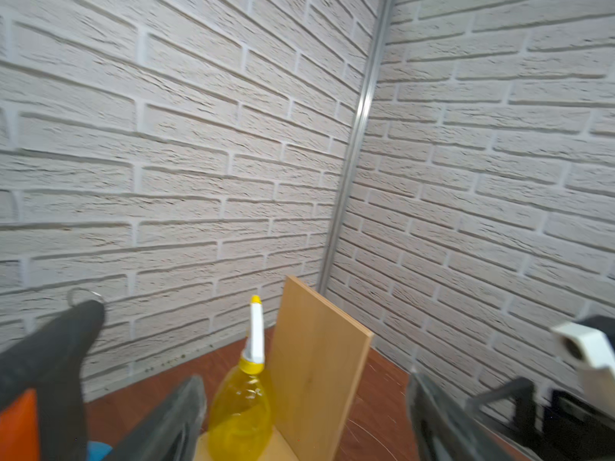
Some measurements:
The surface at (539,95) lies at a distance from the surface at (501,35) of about 155 millimetres.
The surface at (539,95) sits 544 millimetres from the camera.
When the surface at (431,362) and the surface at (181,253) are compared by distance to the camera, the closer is the surface at (181,253).
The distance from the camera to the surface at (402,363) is 773 millimetres.
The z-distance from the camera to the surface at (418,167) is 716 millimetres.
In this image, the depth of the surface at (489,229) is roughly 614 millimetres.
